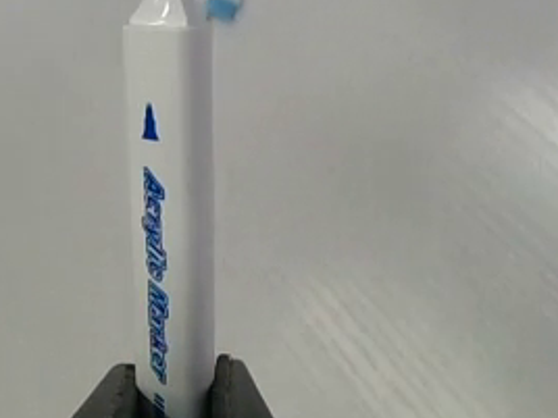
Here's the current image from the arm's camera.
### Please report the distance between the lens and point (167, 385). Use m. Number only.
0.120

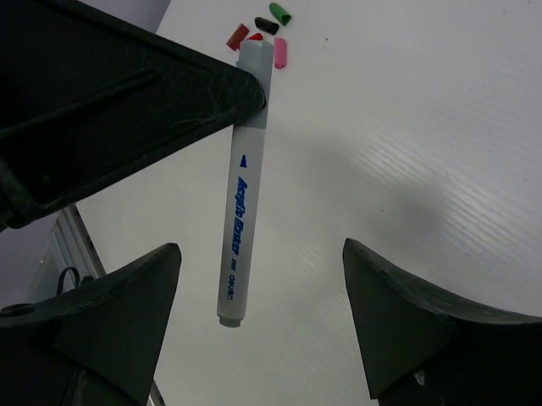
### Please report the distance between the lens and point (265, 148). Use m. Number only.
0.346

